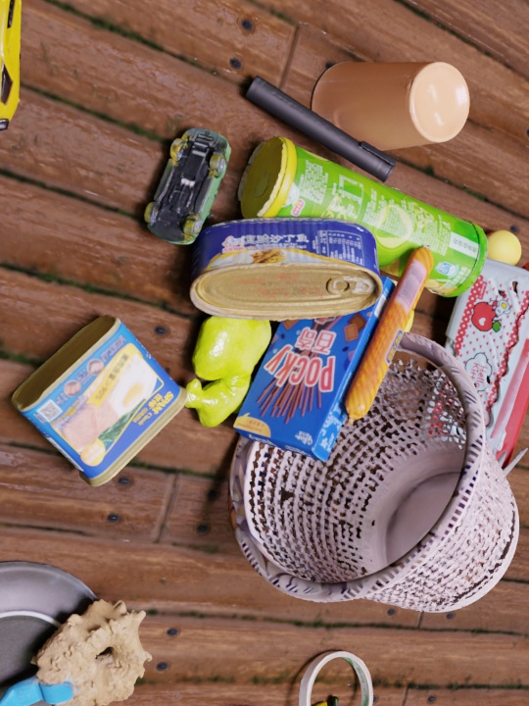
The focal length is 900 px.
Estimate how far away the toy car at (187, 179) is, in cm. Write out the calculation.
Edges: (209, 130), (165, 241)
True span ≈ 9.0 cm
Span in the image = √((209 - 165)² + (241 - 130)²) = 119 px
Depth = focal length · true span / span in the image = 900 · 9.0 / 119 = 68.1 cm
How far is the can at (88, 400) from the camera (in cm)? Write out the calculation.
Edges: (51, 444), (147, 350)
True span ≈ 10.0 cm
Span in the image = √((147 - 51)² + (444 - 350)²) = 134 px
Depth = focal length · true span / span in the image = 900 · 10.0 / 134 = 67.2 cm
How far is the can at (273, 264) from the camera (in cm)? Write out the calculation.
Edges: (192, 270), (379, 270)
True span ≈ 14.6 cm
Span in the image = 379 - 192 = 187 px
Depth = focal length · true span / span in the image = 900 · 14.6 / 187 = 70.3 cm
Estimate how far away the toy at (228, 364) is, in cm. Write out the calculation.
Edges: (239, 319), (207, 427)
True span ≈ 9.2 cm
Span in the image = √((239 - 207)² + (427 - 319)²) = 113 px
Depth = focal length · true span / span in the image = 900 · 9.2 / 113 = 73.3 cm
